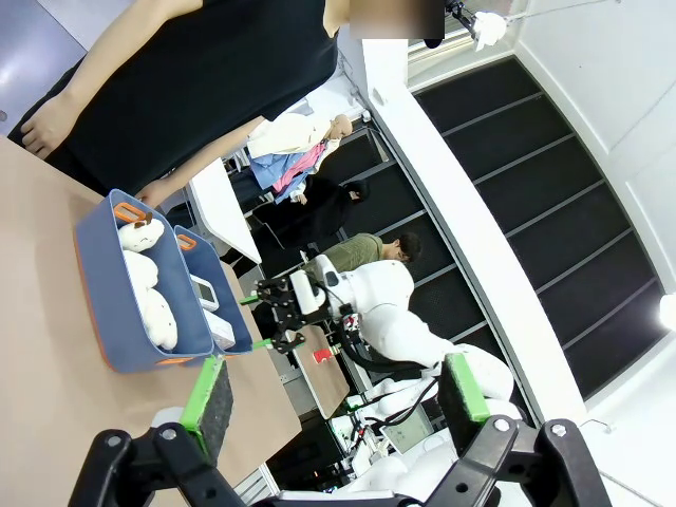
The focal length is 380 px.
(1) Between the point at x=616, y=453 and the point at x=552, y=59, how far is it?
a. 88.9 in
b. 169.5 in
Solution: b.
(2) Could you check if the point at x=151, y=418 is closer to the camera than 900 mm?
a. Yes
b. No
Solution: a.
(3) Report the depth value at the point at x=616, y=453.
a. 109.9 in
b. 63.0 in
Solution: a.
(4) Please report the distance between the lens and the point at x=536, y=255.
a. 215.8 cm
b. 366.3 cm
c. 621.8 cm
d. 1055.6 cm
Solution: b.
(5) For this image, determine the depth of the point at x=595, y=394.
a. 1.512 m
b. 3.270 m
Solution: b.
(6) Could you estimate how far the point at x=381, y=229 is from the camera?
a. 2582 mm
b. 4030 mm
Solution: b.
